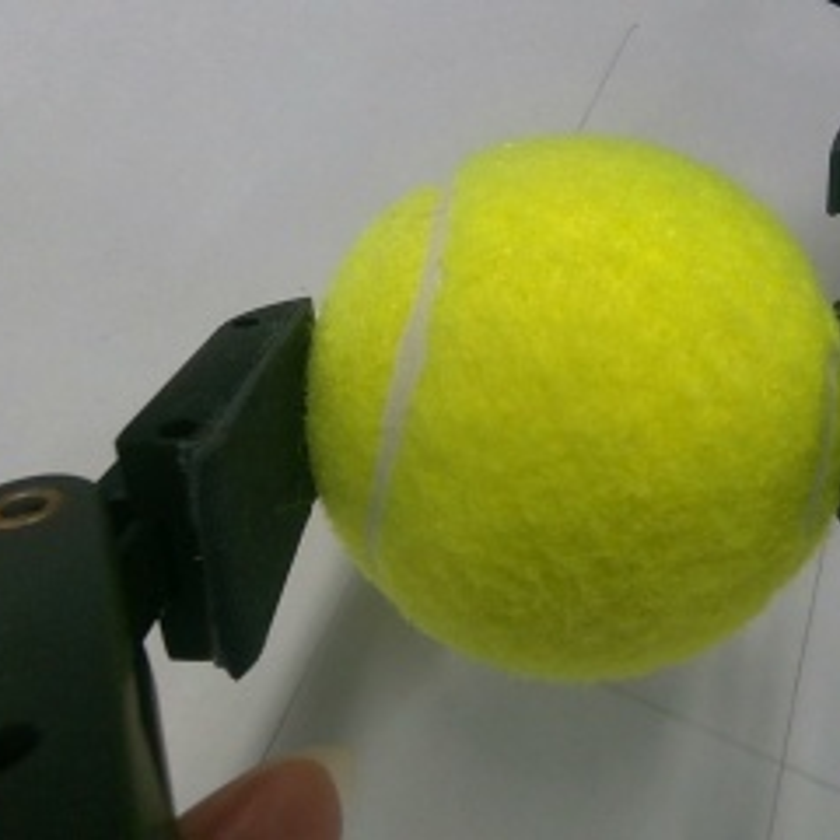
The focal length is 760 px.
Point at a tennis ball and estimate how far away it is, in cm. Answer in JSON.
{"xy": [579, 414], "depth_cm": 7.1}
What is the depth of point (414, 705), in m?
0.138
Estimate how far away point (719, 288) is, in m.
0.074
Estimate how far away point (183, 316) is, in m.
0.158
